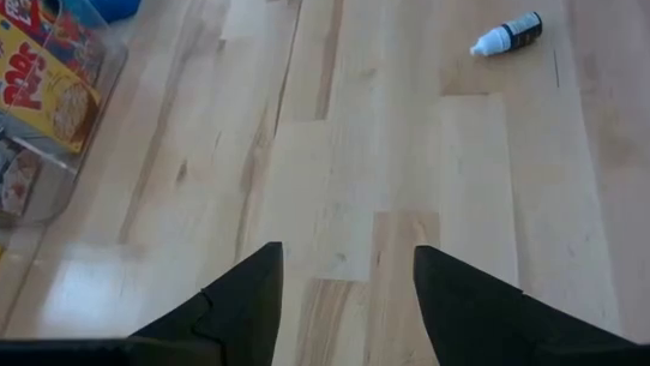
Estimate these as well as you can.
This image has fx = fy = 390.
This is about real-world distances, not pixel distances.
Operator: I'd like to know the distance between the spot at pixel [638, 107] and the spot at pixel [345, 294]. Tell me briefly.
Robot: Roughly 21.8 cm in a straight line.
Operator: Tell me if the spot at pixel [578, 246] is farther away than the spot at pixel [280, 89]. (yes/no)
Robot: no
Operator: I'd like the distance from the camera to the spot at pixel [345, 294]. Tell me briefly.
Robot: Its depth is about 24.8 cm.
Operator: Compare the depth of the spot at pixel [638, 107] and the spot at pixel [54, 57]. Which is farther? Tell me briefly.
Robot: Probably the spot at pixel [54, 57].
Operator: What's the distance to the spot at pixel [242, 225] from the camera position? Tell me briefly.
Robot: Estimated at 29.5 cm.
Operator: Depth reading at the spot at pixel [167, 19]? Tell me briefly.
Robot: It's 45.0 cm away.
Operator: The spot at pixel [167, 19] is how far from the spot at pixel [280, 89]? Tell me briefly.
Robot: roughly 20.8 cm
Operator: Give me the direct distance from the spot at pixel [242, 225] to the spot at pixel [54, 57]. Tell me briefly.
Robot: I'd say 27.1 cm.
